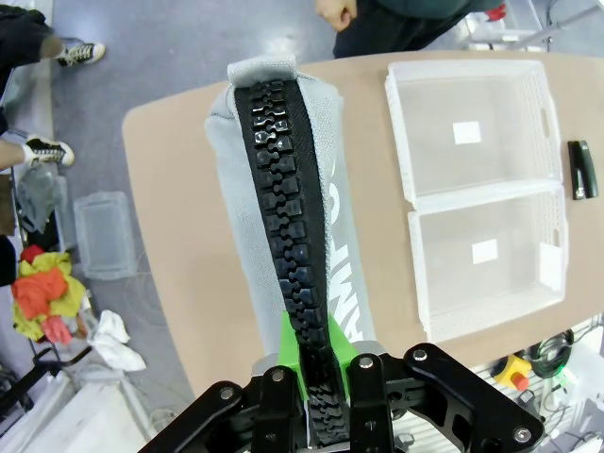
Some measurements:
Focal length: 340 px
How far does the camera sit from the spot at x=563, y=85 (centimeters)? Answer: 49.6
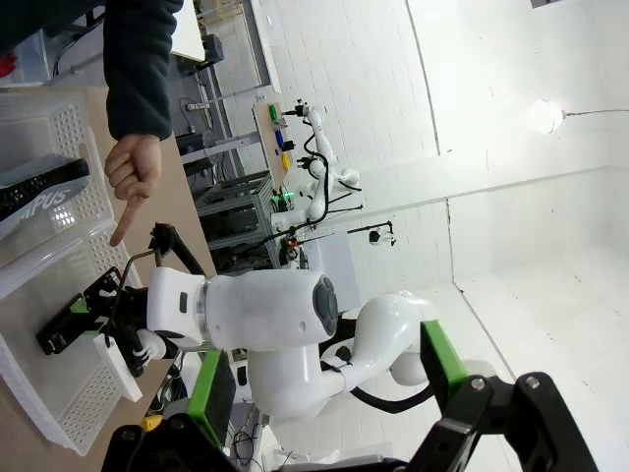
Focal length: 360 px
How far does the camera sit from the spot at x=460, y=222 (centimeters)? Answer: 376.1
